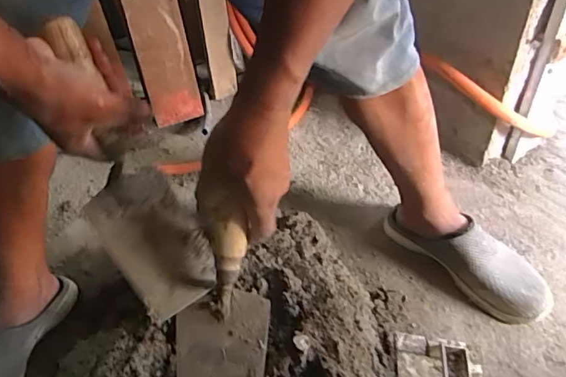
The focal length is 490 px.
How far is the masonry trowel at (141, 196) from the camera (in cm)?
47.1
